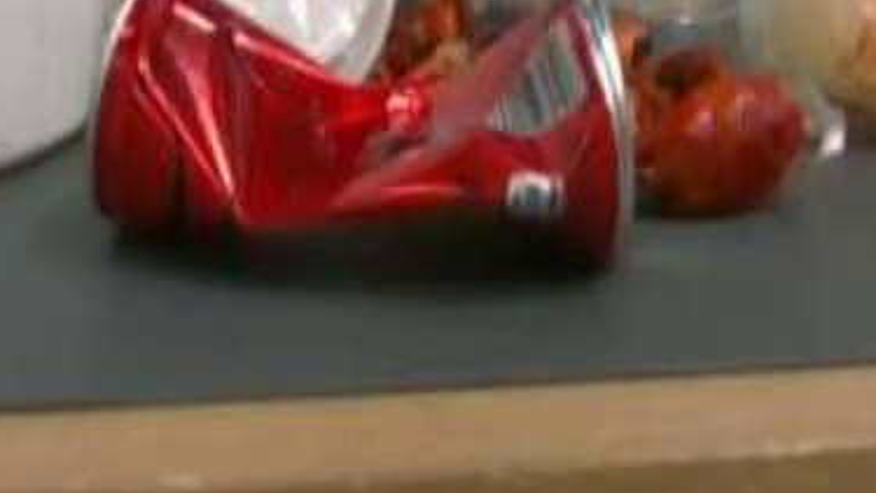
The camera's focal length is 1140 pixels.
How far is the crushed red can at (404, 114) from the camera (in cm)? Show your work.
Actual span ≈ 12.7 cm
Edge pixels: (99, 94), (633, 130)
Span in pixels = sqrt((633 - 99)^2 + (130 - 94)^2) = 535 px
Distance = focal length * actual span / span in pixels = 1140 * 12.7 / 535 = 27.1 cm
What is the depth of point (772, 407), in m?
0.225
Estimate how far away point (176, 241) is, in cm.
29.6
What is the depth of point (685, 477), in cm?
20.9
